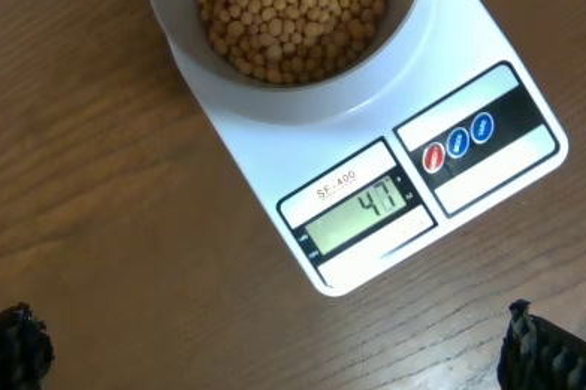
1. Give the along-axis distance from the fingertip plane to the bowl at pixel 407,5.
Around 138 mm forward.
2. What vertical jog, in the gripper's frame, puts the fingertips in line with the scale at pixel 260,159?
Go 37 mm down.
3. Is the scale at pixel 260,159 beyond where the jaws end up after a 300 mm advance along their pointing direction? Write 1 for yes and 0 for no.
0
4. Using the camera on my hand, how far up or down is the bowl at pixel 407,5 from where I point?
Looks like 46 mm up.
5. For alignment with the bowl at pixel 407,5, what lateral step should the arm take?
Should be 54 mm to the right.
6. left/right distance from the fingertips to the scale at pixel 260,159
Maybe 8 mm to the left.
